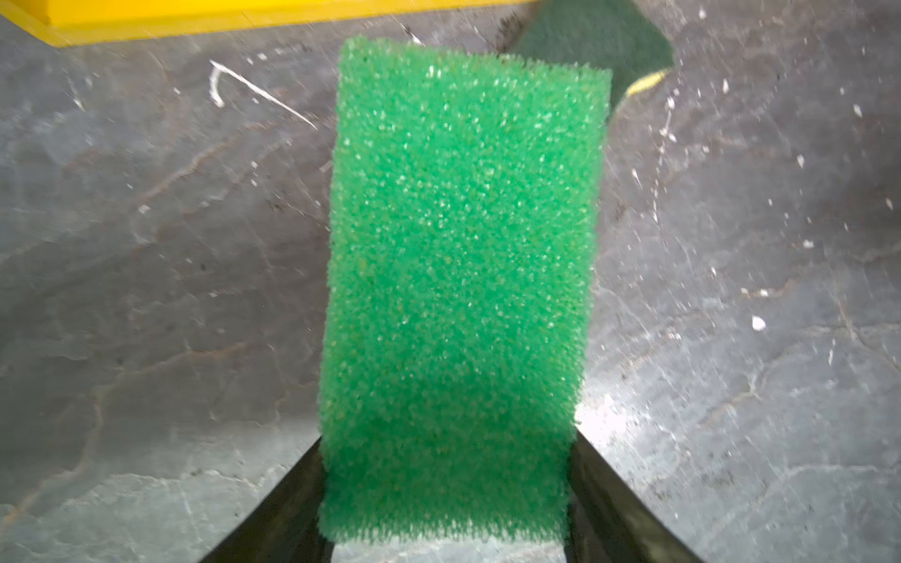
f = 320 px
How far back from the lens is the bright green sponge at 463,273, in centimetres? 7.6
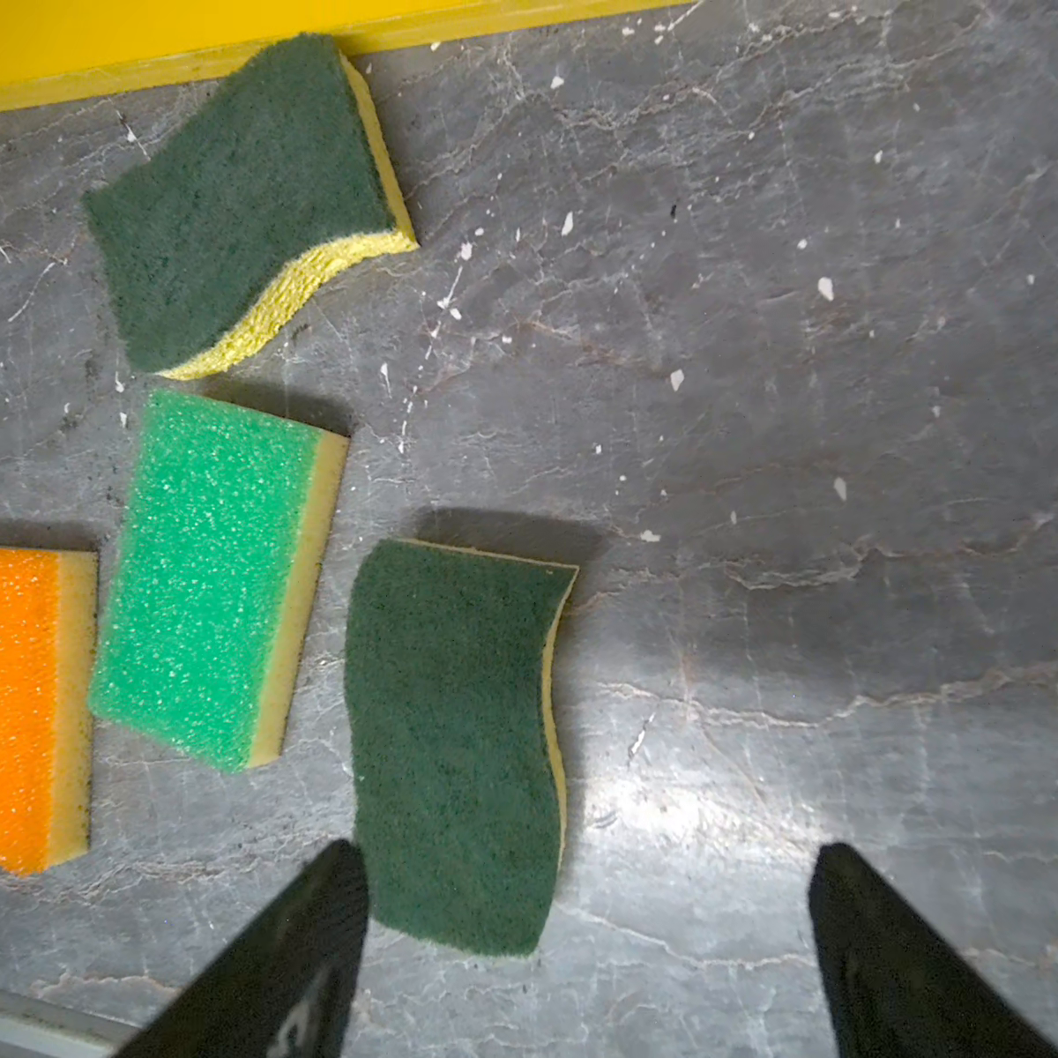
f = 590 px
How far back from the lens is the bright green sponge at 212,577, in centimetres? 20.6
